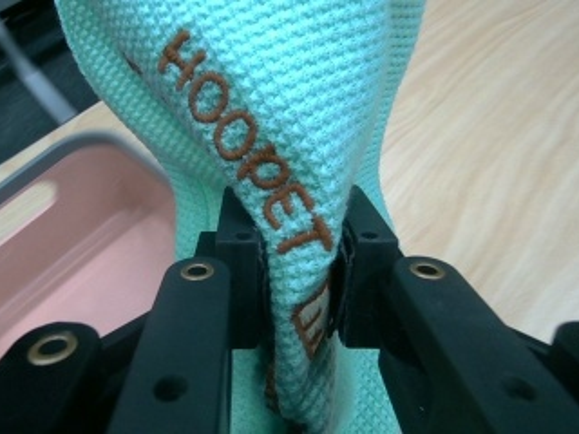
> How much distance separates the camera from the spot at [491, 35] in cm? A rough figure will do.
44 cm
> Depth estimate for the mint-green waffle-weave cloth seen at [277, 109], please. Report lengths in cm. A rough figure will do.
8 cm
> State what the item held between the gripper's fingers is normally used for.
It is normally used for wiping or drying things.
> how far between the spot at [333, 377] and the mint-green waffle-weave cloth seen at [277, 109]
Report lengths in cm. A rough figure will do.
6 cm
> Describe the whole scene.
A black two-fingered gripper is pinching a mint-green waffle-weave cloth with brown embroidered lettering on it. A pink tray or bin with a grey rim sits on the left, and a light wood-grain surface lies beneath. A dark area is visible in the top left corner.
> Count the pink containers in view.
One pink container.
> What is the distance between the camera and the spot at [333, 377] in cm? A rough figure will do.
9 cm
